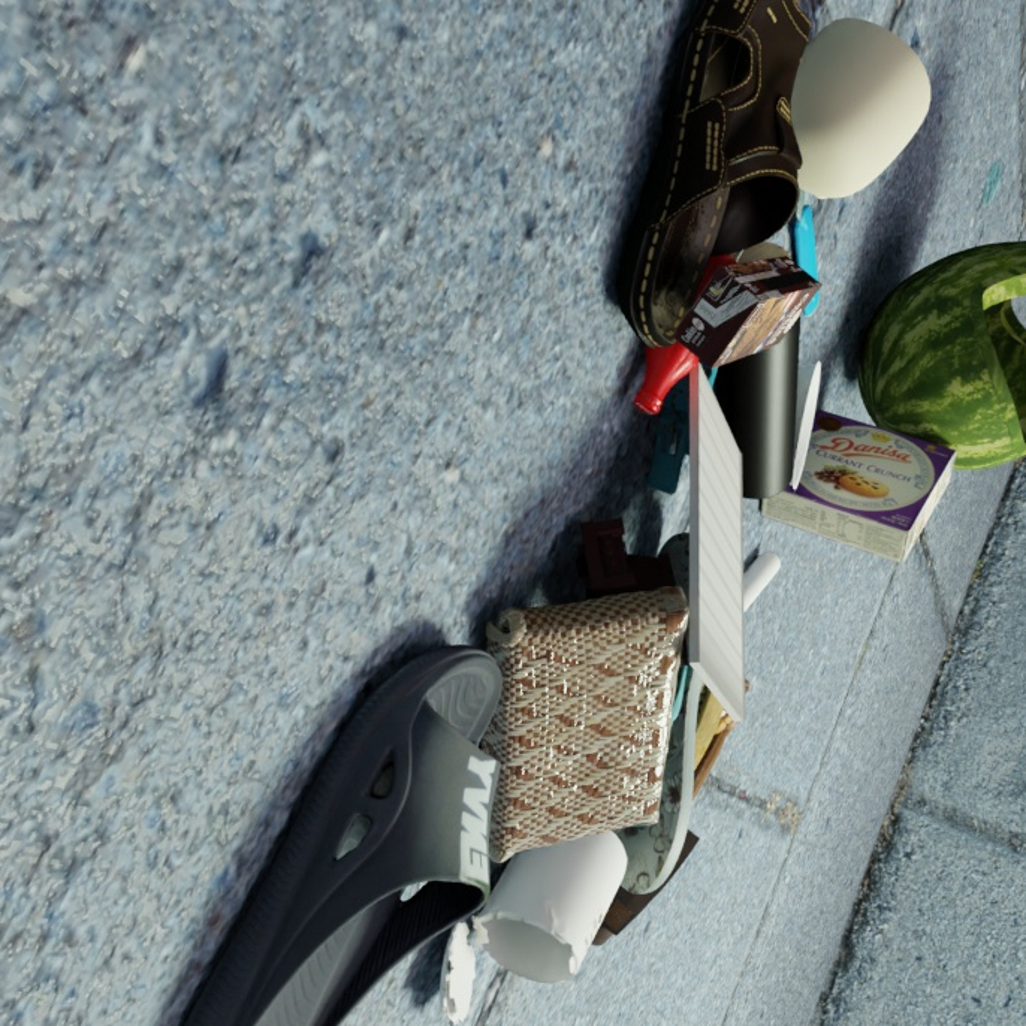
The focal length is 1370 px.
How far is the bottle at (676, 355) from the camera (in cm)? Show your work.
Opposite edges: (736, 257), (632, 403)
Actual size across the view ~ 11.7 cm
Apparent size = sqrt((736 - 632)**2 + (403 - 257)**2) = 179 px
Depth = focal length * actual size / apparent size = 1370 * 11.7 / 179 = 89.5 cm
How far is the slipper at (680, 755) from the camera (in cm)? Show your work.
Opposite edges: (687, 534), (634, 896)
Actual size across the view ~ 27.1 cm
Apparent size = sqrt((687 - 634)**2 + (896 - 534)**2) = 366 px
Depth = focal length * actual size / apparent size = 1370 * 27.1 / 366 = 101.4 cm
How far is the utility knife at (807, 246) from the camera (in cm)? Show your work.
Opposite edges: (800, 196), (811, 315)
Actual size across the view ~ 9.7 cm
Apparent size = sqrt((811 - 800)**2 + (315 - 196)**2) = 120 px
Depth = focal length * actual size / apparent size = 1370 * 9.7 / 120 = 110.7 cm
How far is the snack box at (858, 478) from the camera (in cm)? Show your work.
Opposite edges: (763, 500), (910, 552)
Actual size across the view ~ 14.6 cm
Apparent size = sqrt((910 - 763)**2 + (552 - 500)**2) = 156 px
Depth = focal length * actual size / apparent size = 1370 * 14.6 / 156 = 128.2 cm
